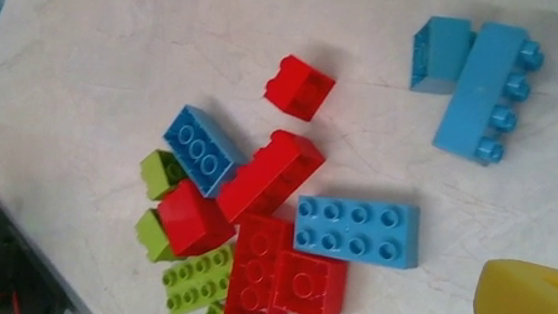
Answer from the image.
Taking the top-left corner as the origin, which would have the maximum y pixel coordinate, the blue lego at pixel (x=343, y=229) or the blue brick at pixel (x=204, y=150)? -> the blue lego
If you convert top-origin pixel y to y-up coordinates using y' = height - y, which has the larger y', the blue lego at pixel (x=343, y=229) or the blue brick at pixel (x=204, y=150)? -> the blue brick
